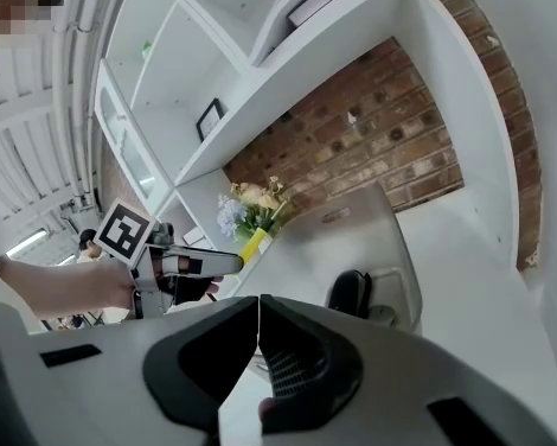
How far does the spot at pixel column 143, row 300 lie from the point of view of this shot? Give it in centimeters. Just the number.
18.5
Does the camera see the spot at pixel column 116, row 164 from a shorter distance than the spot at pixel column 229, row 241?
no
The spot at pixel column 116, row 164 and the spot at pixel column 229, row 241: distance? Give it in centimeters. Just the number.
175.8
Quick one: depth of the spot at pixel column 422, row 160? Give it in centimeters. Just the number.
43.6
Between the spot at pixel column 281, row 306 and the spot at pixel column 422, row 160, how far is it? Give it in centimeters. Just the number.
58.3
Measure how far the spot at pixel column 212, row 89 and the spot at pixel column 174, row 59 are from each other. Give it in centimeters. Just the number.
18.0
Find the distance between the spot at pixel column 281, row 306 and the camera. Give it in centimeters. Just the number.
9.6
